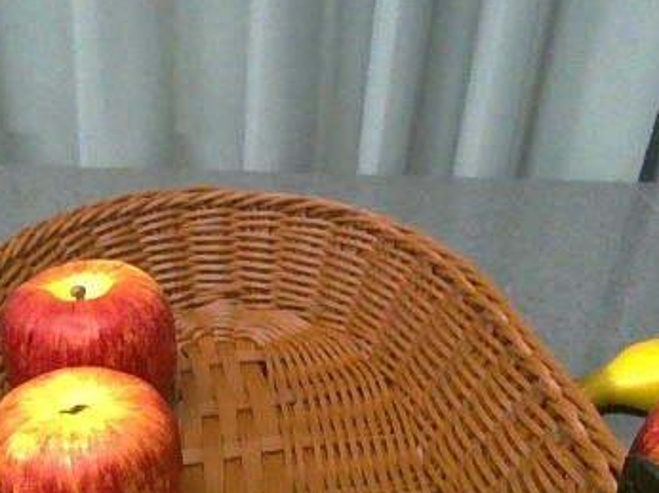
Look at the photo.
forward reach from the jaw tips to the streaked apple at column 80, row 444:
102 millimetres
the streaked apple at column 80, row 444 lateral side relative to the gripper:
left
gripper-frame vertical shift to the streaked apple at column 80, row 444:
down by 81 millimetres
